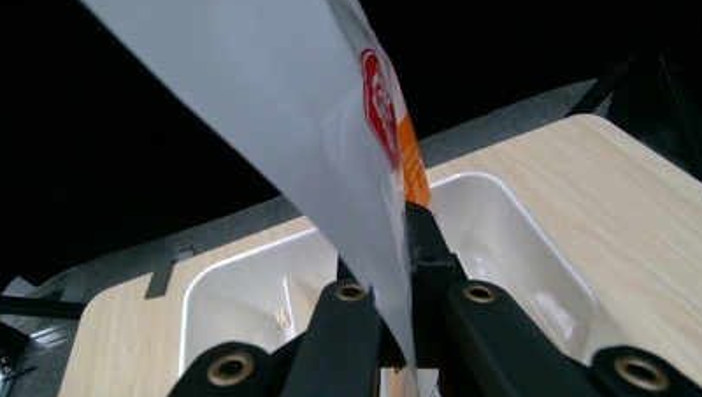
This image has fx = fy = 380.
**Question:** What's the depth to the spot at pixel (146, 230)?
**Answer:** 115.6 centimeters

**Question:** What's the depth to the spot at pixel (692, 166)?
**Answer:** 110.5 centimeters

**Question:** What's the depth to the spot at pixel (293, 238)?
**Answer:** 27.5 centimeters

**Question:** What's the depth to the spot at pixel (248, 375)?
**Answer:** 5.4 centimeters

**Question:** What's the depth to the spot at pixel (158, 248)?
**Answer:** 125.3 centimeters

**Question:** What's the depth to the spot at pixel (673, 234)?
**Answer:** 30.7 centimeters

